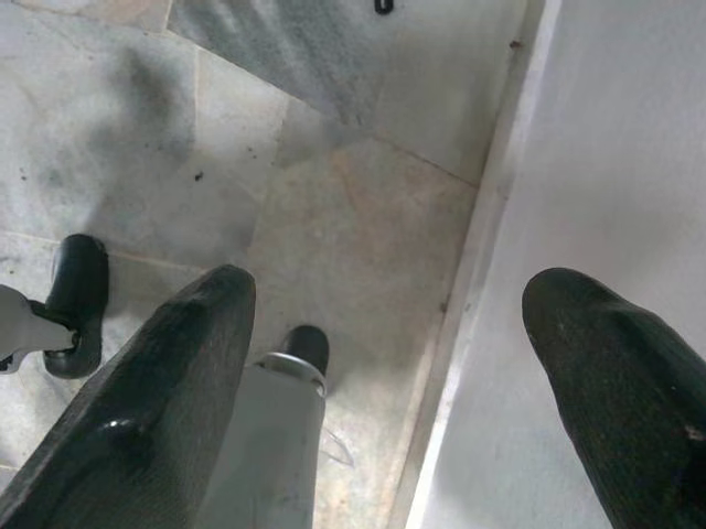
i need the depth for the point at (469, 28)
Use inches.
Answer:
It's about 25.2 inches away.
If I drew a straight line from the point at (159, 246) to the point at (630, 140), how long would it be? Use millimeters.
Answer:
I get 564 millimeters.
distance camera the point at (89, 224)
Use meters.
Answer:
0.623 meters, roughly.
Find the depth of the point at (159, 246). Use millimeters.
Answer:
Its depth is about 624 millimeters.
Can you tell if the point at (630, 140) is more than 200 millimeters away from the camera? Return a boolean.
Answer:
True
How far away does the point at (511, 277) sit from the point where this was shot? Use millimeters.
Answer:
516 millimeters, roughly.
